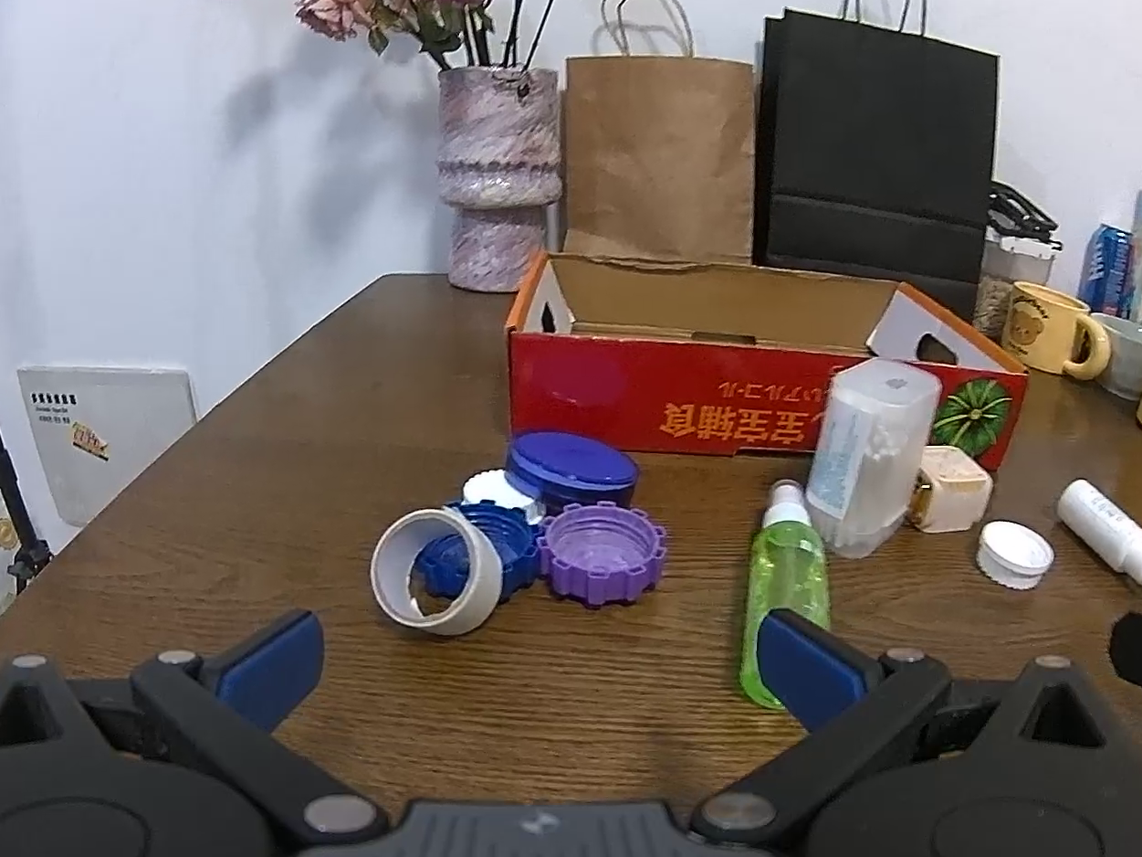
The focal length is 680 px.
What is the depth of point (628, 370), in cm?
36.6
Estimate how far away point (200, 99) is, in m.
0.739
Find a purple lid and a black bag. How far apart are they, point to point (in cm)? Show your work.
Purple lid: at (602, 549), depth ~ 28.4 cm
Black bag: at (876, 158), depth ~ 59.1 cm
Offset in the image plane ~ 46.2 cm
Depth offset = 59.1 - 28.4 = 30.7 cm
Total distance = sqrt(offset in the image plane**2 + depth offset**2) = sqrt(46.2**2 + 30.7**2) = 55.5 cm
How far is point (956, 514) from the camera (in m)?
0.313
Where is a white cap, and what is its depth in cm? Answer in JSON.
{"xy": [1014, 556], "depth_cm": 27.2}
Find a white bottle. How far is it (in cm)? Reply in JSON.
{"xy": [1113, 537], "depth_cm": 27.5}
